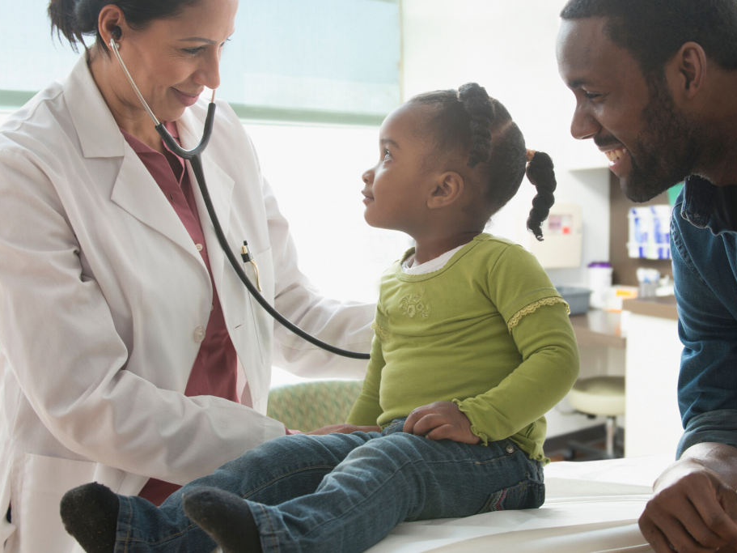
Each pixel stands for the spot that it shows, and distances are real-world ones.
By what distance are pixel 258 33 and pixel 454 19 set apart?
1.08 metres

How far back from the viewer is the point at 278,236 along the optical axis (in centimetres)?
153

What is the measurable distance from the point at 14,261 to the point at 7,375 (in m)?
0.27

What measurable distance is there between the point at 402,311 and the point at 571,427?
2.82 metres

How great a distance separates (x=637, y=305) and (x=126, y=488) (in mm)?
2254

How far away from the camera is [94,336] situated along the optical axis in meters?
0.99

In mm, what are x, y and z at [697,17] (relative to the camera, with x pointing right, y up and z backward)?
(492, 387, -915)

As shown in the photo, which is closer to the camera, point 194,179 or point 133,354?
point 133,354

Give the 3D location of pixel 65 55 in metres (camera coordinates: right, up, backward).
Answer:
(-1.03, 0.75, -2.12)

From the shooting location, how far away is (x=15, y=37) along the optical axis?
2.04 metres

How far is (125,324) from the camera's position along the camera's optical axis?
1090mm

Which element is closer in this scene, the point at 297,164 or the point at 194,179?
the point at 194,179

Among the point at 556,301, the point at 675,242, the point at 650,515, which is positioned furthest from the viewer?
the point at 675,242

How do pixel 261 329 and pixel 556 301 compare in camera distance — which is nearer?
pixel 556 301

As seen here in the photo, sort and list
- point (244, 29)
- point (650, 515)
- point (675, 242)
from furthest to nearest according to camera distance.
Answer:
1. point (244, 29)
2. point (675, 242)
3. point (650, 515)

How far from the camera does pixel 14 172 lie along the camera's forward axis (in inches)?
40.0

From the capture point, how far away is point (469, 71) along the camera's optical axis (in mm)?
3114

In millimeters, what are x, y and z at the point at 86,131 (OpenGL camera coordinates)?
(-518, 267, -1155)

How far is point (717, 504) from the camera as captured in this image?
2.33 ft

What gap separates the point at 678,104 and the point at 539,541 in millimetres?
663

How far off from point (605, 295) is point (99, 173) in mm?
2959

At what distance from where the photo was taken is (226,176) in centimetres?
135

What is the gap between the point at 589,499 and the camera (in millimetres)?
1116
